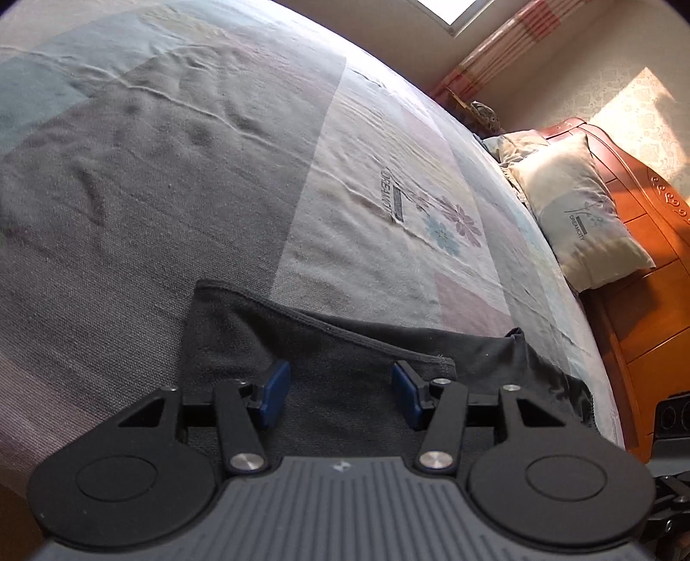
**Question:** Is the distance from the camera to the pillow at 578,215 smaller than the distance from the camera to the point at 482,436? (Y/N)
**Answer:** N

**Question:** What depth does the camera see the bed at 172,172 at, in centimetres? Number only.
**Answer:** 20.4

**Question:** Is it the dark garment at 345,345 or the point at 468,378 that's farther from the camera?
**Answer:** point at 468,378

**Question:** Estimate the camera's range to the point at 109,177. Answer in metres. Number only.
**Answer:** 0.168

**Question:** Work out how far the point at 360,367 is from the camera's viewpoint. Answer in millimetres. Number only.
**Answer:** 201

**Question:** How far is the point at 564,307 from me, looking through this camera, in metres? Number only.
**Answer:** 0.703

